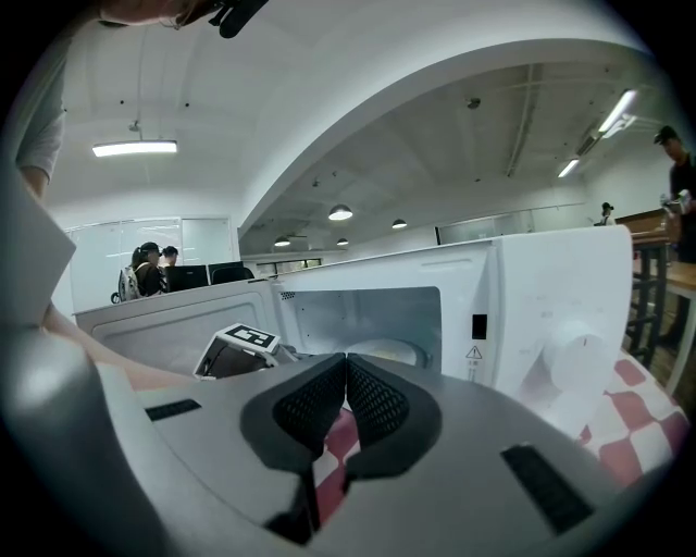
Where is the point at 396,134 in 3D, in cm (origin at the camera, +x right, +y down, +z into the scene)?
(90.6, -278.7, 253.6)

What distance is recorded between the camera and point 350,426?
209mm

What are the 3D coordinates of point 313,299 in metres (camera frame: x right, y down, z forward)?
(-0.089, 0.055, 0.397)

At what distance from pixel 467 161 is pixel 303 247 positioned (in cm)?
597.9

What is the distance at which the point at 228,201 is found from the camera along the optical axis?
2658 mm

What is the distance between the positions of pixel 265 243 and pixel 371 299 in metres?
6.146

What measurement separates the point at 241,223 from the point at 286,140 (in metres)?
1.882

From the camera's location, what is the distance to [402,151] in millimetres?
3074

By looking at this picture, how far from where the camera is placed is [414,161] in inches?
135.38

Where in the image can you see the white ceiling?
[435,119]

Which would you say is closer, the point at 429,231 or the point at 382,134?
the point at 382,134

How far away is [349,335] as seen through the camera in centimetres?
45.9

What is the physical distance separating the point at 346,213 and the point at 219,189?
8.756 feet

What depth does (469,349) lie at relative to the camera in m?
0.116

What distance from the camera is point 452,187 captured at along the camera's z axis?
14.833 feet

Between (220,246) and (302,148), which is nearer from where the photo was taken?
(302,148)

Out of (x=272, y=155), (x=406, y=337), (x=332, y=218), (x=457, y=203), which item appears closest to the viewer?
(x=406, y=337)

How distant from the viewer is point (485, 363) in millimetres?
104
